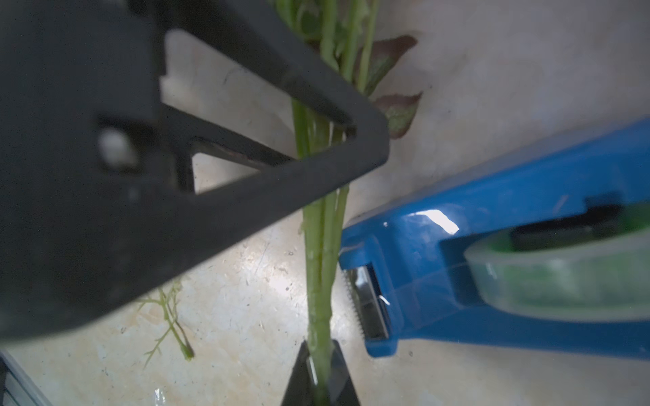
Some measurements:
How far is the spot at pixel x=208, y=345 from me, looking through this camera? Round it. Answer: 6 in
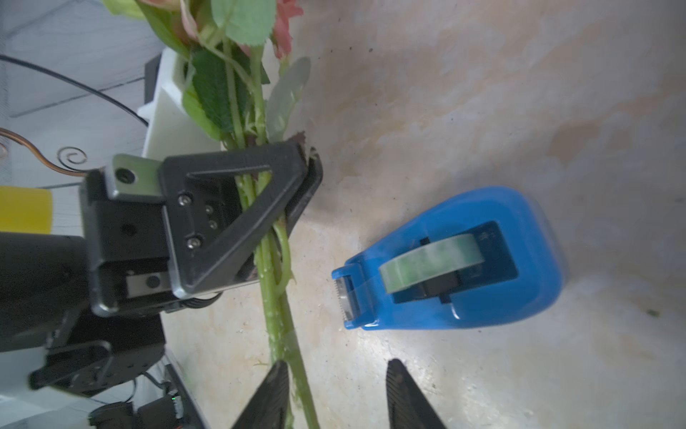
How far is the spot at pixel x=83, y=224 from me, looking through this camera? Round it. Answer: 4 in
